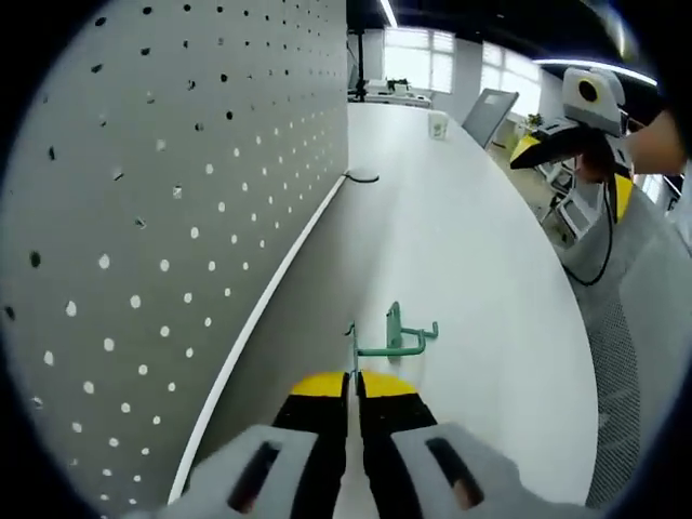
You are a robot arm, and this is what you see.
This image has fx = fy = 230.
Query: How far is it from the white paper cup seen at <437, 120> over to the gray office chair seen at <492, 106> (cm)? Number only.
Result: 36.2
